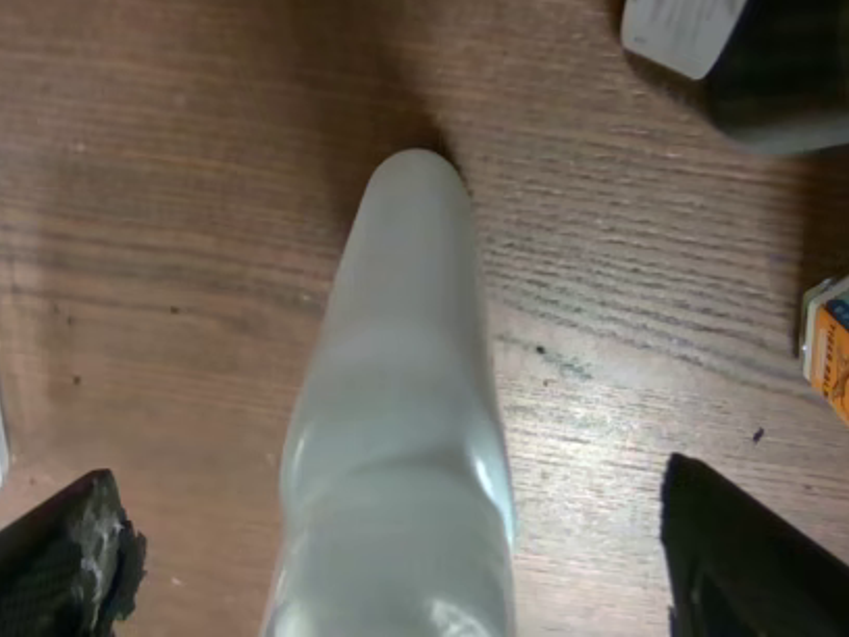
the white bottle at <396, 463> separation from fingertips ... 2 cm
